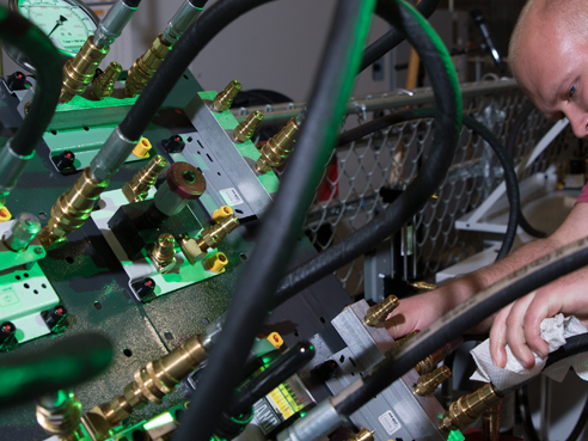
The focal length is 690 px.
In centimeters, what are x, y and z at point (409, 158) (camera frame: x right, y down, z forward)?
(29, -15, 168)

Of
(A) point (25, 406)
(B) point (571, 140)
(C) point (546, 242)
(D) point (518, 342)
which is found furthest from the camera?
(B) point (571, 140)

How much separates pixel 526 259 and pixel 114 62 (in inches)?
24.3

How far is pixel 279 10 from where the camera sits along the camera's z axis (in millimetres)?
2455

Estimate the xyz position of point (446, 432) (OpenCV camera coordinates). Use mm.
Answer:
(158, 220, 706)

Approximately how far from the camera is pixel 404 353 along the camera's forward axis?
1.49 ft

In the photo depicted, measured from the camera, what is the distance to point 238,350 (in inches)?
13.7

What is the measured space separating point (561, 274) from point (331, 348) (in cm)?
31

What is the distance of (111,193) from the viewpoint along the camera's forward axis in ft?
2.40

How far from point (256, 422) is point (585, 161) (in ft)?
6.09

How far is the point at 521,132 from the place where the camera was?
7.43ft

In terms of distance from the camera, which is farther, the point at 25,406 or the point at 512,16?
the point at 512,16

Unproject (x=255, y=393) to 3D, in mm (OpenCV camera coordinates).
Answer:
(-27, 127, 519)

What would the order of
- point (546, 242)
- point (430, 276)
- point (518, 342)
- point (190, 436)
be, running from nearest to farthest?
point (190, 436)
point (518, 342)
point (546, 242)
point (430, 276)

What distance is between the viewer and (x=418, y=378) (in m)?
0.71

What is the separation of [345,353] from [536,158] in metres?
1.47

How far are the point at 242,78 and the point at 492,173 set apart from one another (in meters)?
0.95

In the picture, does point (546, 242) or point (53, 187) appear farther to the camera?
point (546, 242)

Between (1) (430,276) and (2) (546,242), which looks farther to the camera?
(1) (430,276)

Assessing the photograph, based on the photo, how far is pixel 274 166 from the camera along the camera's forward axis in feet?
2.67

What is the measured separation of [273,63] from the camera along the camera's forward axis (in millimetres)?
2483

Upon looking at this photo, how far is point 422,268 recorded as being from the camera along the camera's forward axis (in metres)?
1.83

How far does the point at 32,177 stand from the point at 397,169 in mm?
1142
